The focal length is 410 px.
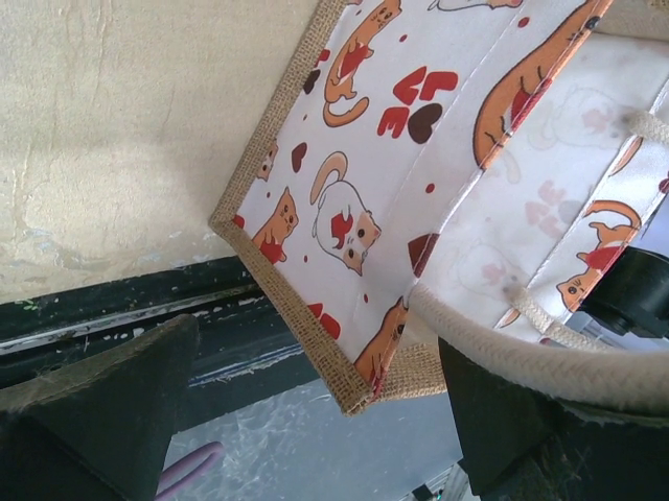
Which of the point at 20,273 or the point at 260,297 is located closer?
the point at 20,273

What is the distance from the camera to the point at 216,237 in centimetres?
25.6

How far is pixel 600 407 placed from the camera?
6.4cm

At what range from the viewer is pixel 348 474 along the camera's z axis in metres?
0.524

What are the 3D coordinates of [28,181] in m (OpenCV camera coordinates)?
(-0.145, -0.034, 0.187)

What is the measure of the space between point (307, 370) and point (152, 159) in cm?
22.6

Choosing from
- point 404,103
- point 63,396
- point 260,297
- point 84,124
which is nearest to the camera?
point 63,396

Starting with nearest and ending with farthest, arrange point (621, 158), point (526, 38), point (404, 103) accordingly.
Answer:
1. point (526, 38)
2. point (404, 103)
3. point (621, 158)

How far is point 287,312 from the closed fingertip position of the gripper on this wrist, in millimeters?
33

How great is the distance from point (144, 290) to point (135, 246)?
0.155 ft

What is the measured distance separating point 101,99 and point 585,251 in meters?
0.264

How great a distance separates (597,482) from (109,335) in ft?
0.856

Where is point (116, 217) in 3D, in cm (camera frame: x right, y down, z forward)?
(-12.0, -2.0, 21.7)

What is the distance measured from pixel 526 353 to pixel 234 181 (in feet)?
0.643

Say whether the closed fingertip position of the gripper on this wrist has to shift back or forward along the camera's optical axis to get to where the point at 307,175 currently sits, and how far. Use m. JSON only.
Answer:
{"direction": "forward", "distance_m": 0.046}

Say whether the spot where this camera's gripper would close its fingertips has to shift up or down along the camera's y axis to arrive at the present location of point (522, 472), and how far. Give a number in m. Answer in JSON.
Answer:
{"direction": "down", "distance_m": 0.021}

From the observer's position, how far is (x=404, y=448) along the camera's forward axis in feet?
1.896

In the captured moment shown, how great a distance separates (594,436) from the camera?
60mm

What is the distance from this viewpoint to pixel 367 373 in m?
0.143

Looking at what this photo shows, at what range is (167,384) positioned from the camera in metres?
0.122

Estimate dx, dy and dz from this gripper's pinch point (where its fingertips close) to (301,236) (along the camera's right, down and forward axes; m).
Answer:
(-0.009, -0.033, 0.039)

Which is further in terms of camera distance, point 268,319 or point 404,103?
point 268,319

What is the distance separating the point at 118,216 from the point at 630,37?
11.38 inches

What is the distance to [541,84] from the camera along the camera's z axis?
121mm

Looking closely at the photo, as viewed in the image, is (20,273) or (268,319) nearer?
(20,273)

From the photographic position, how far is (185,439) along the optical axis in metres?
0.324

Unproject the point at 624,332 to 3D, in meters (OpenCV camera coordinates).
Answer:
(0.293, 0.081, 0.413)
